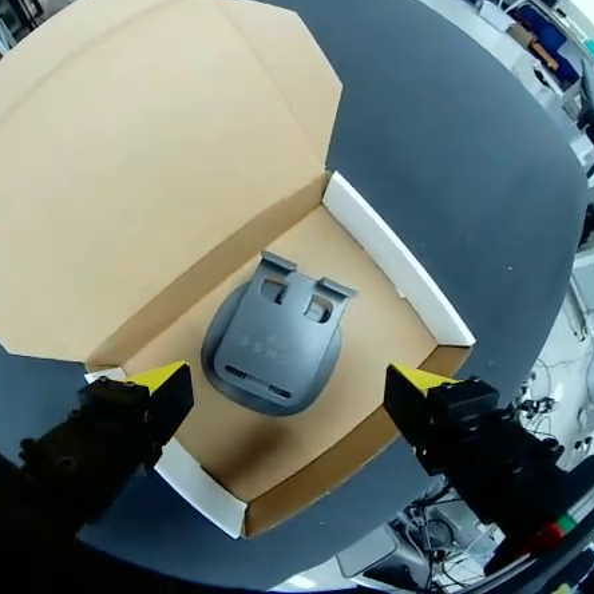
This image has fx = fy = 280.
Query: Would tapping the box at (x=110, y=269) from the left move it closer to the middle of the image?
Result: yes
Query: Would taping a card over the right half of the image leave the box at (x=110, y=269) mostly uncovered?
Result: yes
